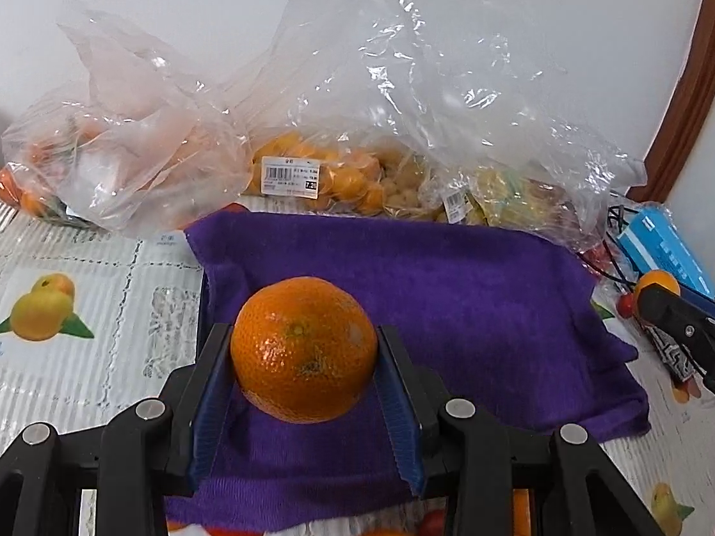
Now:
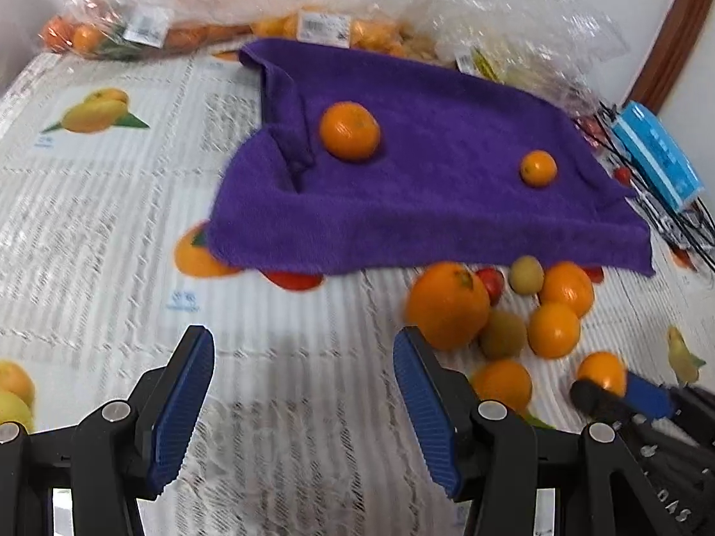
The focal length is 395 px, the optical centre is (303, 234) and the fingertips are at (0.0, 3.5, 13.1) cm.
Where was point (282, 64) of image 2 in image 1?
[231, 253]
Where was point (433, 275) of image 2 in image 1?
out of view
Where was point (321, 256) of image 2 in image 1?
[258, 520]
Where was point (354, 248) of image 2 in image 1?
[291, 513]
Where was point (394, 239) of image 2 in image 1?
[333, 505]
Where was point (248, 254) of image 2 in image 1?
[190, 514]
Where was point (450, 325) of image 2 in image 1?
out of view
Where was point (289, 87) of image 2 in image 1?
[237, 288]
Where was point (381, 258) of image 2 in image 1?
[322, 514]
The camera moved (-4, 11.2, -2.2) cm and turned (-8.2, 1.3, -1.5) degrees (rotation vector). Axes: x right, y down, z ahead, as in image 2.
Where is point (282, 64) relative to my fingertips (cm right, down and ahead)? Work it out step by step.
In image 1: (231, 253)
Lens distortion: too large to triangulate
Depth by eye ≈ 31.6 cm
Right of the camera ≈ -1.8 cm
Down from the camera ≈ -14.6 cm
From the fingertips = (right, down, depth) - fingertips = (-1.8, -14.6, 31.6) - (0.0, 3.5, 13.1) = (-1.8, -18.1, 18.5) cm
If I closed now, would that point be between the fingertips? no
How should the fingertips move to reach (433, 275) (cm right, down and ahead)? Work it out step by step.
In image 1: out of view, so can't triangulate
Depth by eye ≈ 18.5 cm
Right of the camera ≈ 6.4 cm
Down from the camera ≈ 2.0 cm
From the fingertips = (right, down, depth) - fingertips = (6.4, 2.0, 18.5) - (0.0, 3.5, 13.1) = (6.4, -1.5, 5.4) cm
If I closed now, would that point be between the fingertips? no
